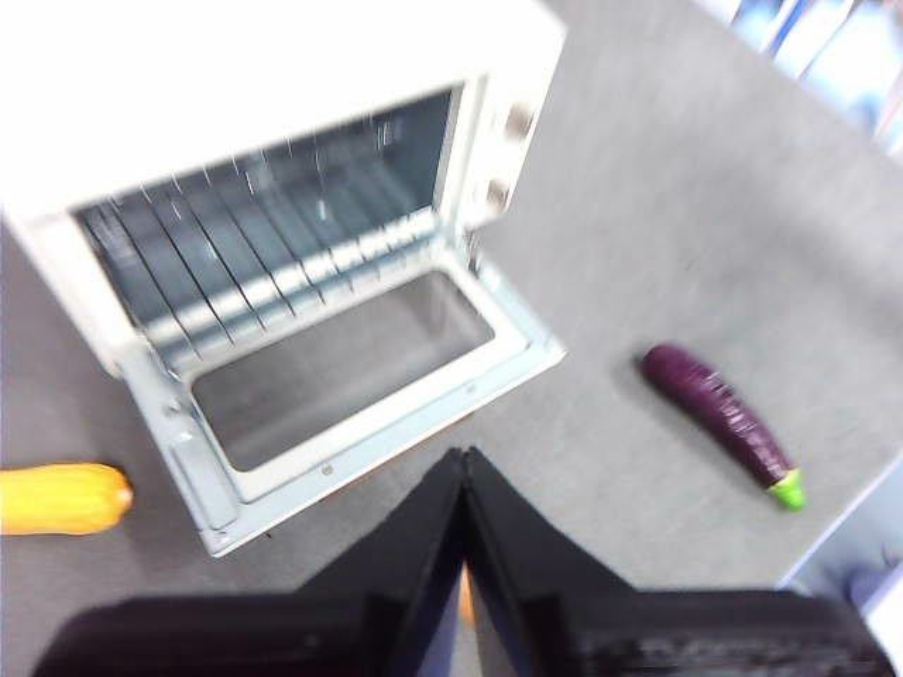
Is it false that the dark purple eggplant sits left of the photo's centre?
Answer:
Yes.
If the image were flipped top to bottom before planning, on which side, left or right, would the dark purple eggplant appear?
Answer:
Right.
